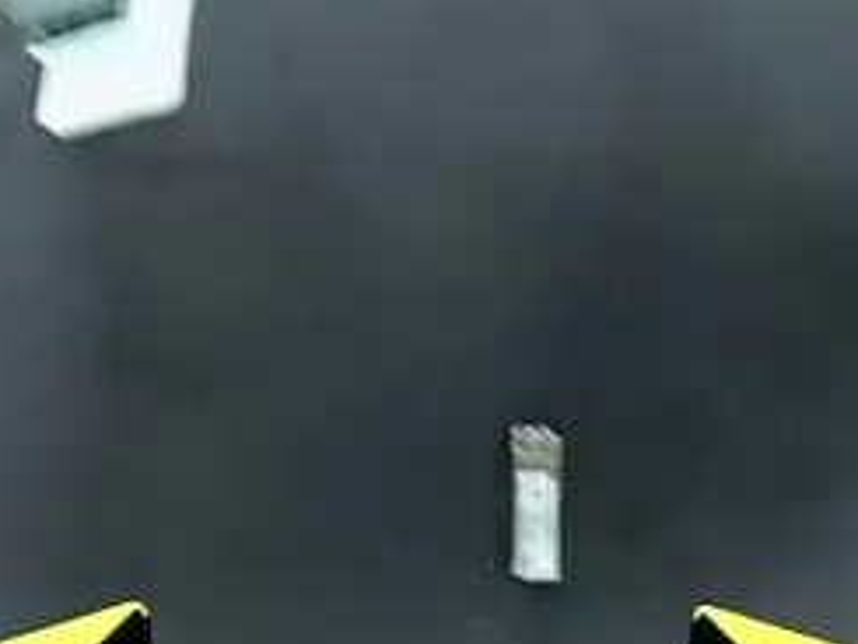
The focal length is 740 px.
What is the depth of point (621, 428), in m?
0.263
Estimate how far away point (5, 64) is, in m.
0.359
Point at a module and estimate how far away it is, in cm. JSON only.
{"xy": [537, 498], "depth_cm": 26.2}
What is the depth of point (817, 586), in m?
0.235
